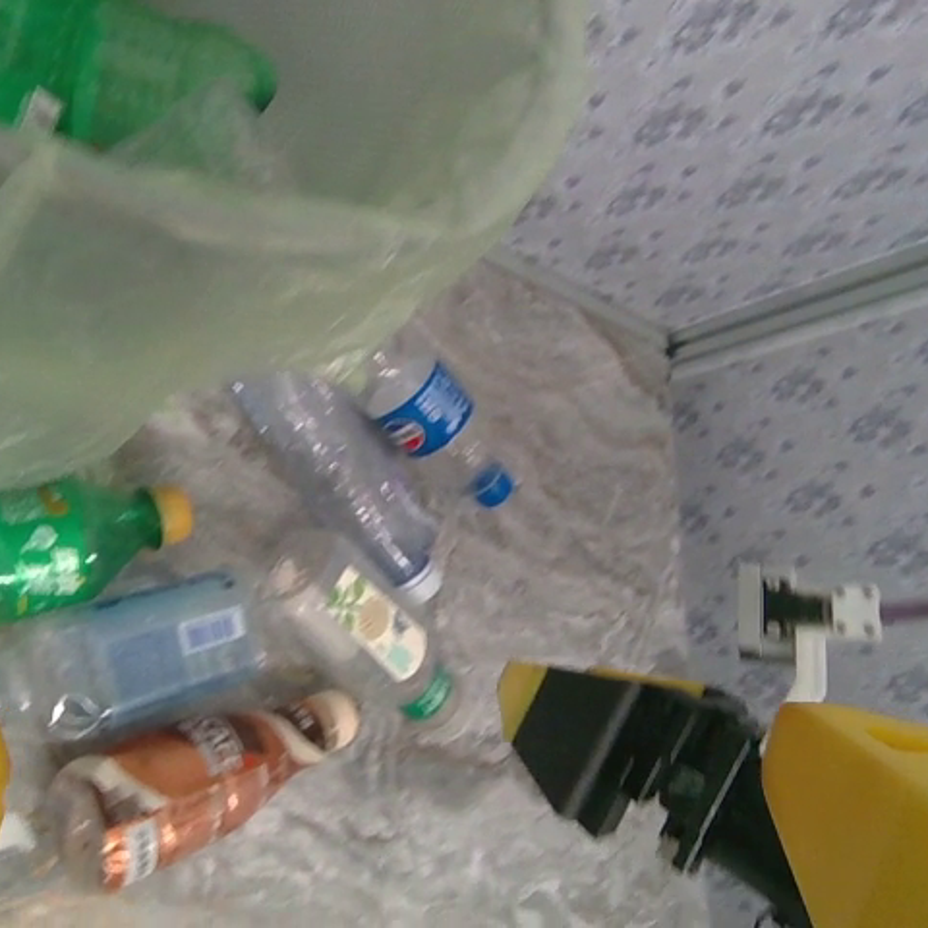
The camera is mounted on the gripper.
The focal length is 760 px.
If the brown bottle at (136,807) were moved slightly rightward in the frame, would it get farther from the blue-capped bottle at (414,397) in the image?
No.
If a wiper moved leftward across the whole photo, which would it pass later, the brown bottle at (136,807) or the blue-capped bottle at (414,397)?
The brown bottle.
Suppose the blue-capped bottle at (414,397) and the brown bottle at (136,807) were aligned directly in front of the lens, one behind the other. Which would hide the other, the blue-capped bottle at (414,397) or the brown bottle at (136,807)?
The brown bottle.
